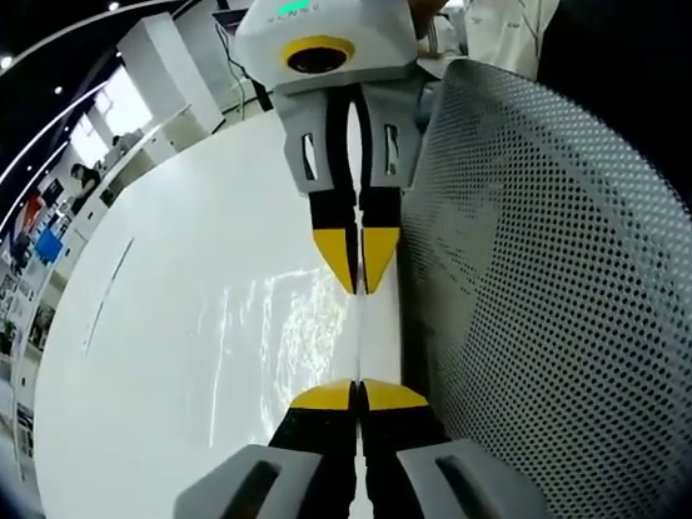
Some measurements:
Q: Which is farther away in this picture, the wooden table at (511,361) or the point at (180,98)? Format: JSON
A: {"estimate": null}
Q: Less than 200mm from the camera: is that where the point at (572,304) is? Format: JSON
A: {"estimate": true}
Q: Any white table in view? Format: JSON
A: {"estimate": true}
